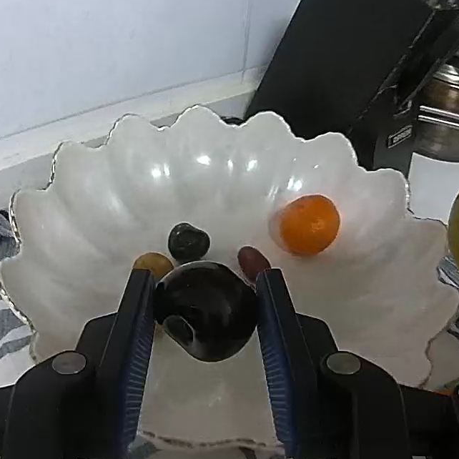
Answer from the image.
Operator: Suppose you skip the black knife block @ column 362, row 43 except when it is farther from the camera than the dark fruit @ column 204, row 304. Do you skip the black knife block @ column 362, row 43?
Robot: no
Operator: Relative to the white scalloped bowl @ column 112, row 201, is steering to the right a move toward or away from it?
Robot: away from
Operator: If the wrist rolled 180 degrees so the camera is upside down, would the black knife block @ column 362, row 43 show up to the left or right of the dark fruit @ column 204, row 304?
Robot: left
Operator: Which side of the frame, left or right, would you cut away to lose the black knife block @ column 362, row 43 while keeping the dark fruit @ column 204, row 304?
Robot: right
